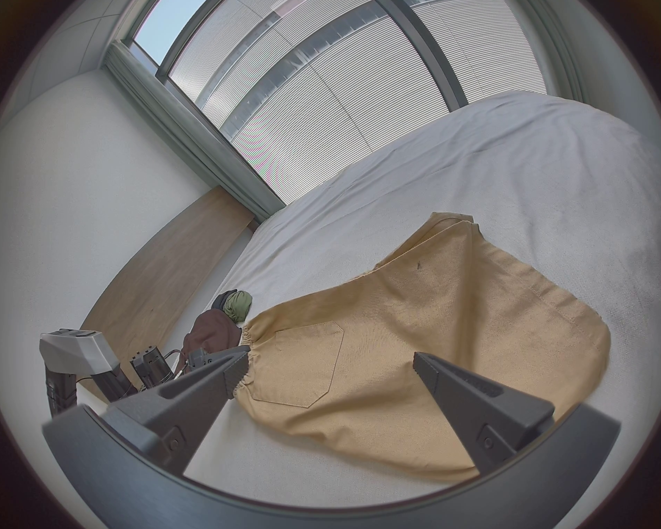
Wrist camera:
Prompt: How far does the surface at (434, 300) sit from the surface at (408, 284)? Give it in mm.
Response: 40

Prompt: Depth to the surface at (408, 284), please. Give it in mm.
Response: 198

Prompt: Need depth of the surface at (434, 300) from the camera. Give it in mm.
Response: 163

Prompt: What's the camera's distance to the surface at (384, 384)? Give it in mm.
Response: 154

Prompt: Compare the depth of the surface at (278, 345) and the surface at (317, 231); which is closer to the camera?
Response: surface at (278, 345)

